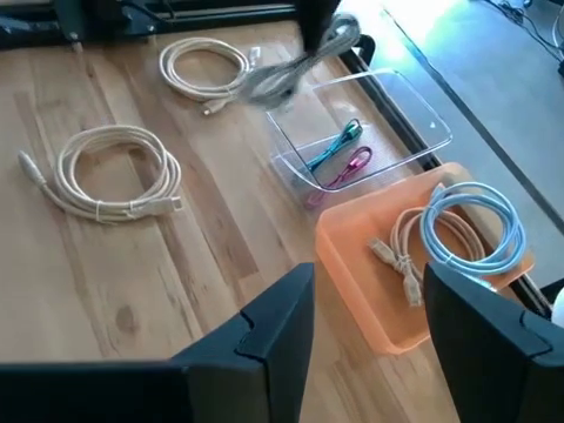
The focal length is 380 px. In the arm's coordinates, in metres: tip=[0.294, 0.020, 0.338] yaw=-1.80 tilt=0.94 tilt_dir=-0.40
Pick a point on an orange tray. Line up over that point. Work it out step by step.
Orange tray: at (356, 222)
Where the gripper would land: (273, 404)
Offset right in the picture ≈ 0.096 m
Offset up in the picture ≈ 0.238 m
Picture right, in the arm's axes = (cos(yaw), sin(yaw)) = (cos(-1.80), sin(-1.80)) = (-0.227, -0.974)
Picture up, in the arm's axes = (-sin(yaw), cos(yaw)) = (0.974, -0.227)
Move = offset right * picture right + offset up * picture up = 0.096 * (-0.227, -0.974) + 0.238 * (0.974, -0.227) = (0.210, -0.148) m
New position = tip + move = (0.294, 0.020) + (0.210, -0.148) = (0.504, -0.128) m
Length of the move = sqrt(0.210^2 + (-0.148)^2) = 0.257 m
Lined up to begin with (within 0.02 m)? 0.257 >= 0.02, so no
